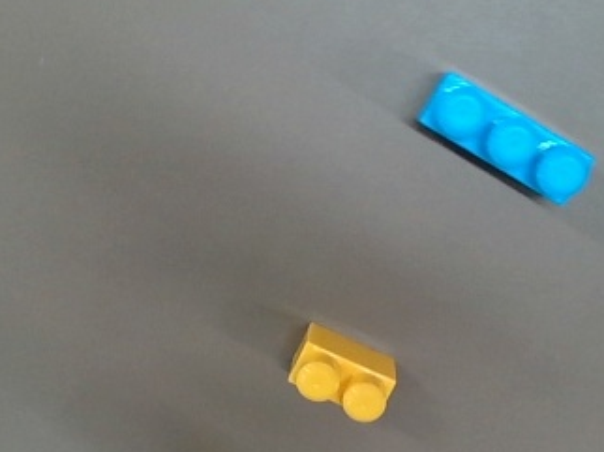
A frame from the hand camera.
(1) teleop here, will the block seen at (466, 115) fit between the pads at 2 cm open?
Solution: no
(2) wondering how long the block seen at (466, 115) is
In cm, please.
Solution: Probably 9.5 cm.
